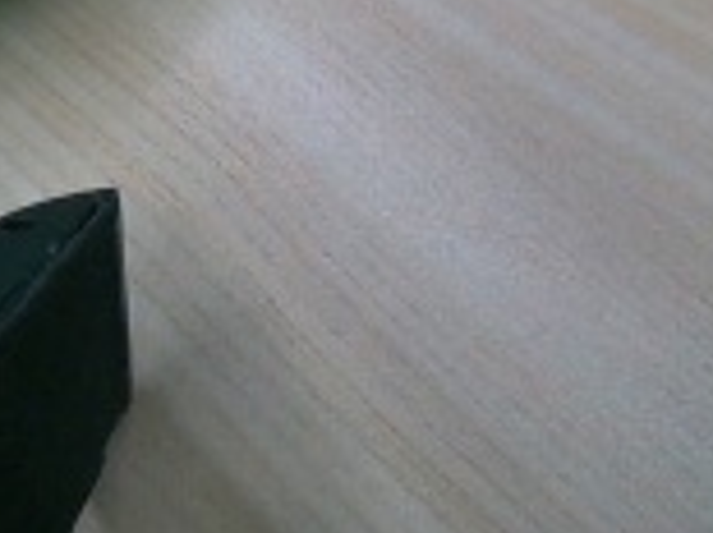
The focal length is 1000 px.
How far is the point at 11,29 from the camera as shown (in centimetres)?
12.7

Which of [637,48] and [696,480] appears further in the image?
[637,48]

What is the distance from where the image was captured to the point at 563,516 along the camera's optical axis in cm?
9.9

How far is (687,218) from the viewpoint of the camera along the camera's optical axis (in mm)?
111

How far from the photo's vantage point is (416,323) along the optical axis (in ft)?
0.355

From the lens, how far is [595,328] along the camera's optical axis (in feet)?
0.350

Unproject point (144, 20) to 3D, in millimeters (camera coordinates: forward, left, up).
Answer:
(126, 27, 31)

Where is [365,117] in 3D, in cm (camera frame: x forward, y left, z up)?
(11.9, -0.1, 1.8)

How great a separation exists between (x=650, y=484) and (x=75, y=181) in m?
0.071

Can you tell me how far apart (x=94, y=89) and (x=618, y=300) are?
67 mm

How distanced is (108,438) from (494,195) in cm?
4.9

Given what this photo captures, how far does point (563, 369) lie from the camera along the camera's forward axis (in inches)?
4.14

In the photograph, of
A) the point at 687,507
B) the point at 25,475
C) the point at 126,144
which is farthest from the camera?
the point at 126,144

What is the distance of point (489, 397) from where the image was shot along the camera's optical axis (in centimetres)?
10.5

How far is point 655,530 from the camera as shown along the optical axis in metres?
0.098

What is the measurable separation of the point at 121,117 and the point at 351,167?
29 millimetres

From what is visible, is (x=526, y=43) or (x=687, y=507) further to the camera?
(x=526, y=43)

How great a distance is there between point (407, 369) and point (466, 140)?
29 mm

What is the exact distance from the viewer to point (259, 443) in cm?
10.4

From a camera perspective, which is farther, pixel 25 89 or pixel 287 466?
pixel 25 89

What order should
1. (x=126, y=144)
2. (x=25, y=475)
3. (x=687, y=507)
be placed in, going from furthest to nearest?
1. (x=126, y=144)
2. (x=687, y=507)
3. (x=25, y=475)

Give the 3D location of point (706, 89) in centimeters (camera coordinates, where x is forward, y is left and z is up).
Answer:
(11.8, -4.3, 2.2)
